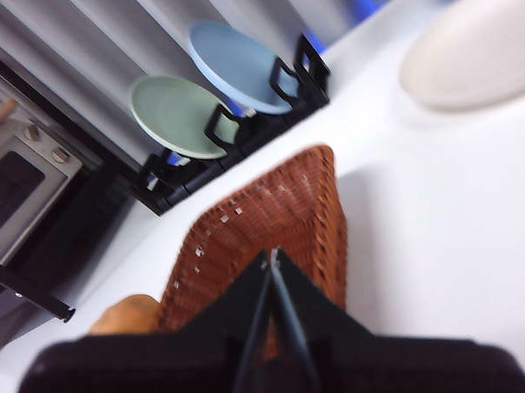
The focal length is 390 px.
If something struck the white plate located at [476, 51] on its right as seen in the photo, would the white plate located at [476, 51] move toward the middle or the edge of the frame?
The middle.

After mirroring the image top-to-bottom, is the white plate located at [476, 51] on the right or left side?
Right.

